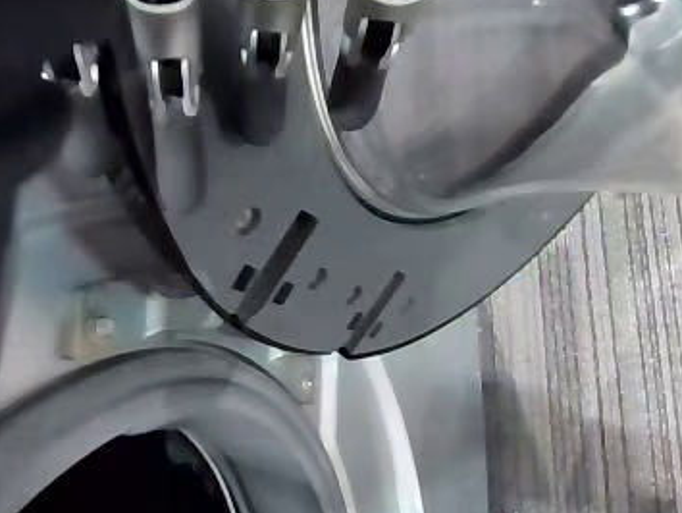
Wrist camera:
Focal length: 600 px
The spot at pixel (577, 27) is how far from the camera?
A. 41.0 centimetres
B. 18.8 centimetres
B.
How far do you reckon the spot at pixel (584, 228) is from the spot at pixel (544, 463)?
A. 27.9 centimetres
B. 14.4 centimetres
A.
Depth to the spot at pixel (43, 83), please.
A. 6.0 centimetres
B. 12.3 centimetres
A.
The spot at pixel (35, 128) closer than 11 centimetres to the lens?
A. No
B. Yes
B.
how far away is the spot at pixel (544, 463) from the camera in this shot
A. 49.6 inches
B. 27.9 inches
B.
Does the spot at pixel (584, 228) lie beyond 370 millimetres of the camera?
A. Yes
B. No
A.
